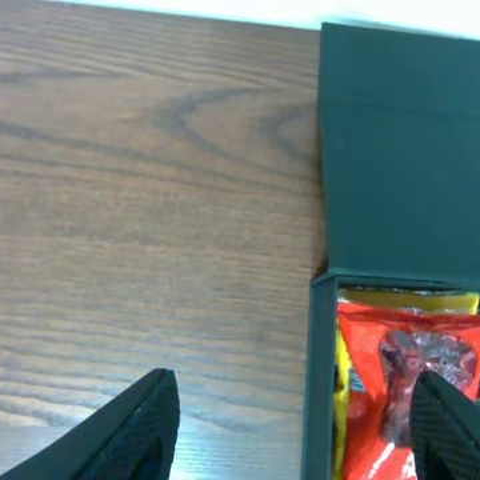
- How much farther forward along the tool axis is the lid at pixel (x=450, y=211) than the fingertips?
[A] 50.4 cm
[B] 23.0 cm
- B
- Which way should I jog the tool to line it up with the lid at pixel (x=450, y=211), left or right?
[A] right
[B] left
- A
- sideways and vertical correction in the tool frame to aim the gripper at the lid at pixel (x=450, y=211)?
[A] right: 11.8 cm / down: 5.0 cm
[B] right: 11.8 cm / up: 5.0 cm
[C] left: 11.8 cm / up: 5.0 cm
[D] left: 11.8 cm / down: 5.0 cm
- A
